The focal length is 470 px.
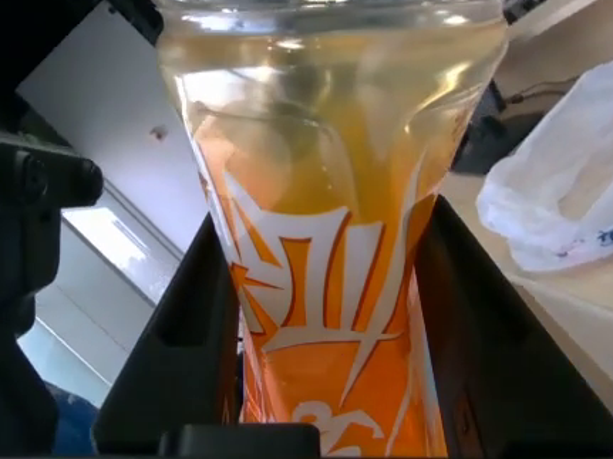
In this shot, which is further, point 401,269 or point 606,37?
point 606,37

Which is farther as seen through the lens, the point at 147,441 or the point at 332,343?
the point at 332,343

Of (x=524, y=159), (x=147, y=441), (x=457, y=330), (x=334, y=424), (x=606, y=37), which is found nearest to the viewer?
(x=147, y=441)

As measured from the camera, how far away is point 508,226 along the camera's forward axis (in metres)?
0.561

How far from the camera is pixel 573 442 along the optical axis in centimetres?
6.6

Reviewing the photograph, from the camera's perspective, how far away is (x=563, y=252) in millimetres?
501

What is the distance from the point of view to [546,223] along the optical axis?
52.0cm

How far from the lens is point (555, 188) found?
647 millimetres

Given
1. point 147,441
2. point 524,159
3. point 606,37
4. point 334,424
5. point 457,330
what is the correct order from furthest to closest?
point 606,37, point 524,159, point 334,424, point 457,330, point 147,441

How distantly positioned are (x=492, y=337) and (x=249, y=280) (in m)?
0.047

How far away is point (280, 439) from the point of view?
0.061m

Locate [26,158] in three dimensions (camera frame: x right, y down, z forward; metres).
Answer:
(-0.102, -0.026, 0.165)

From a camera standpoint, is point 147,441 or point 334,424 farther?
point 334,424

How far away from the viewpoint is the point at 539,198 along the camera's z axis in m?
0.632

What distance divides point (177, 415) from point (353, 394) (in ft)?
0.173

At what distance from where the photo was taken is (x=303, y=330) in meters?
0.101

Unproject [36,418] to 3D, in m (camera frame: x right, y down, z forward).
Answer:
(-0.115, 0.081, 0.196)

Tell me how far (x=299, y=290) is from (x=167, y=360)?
0.030 meters

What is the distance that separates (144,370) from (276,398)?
0.043m

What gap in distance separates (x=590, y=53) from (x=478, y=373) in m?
1.077

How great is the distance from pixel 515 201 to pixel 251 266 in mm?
542

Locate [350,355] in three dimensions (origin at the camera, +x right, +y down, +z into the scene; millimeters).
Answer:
(10, 28, 105)

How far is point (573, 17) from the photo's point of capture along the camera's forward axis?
88.7 cm
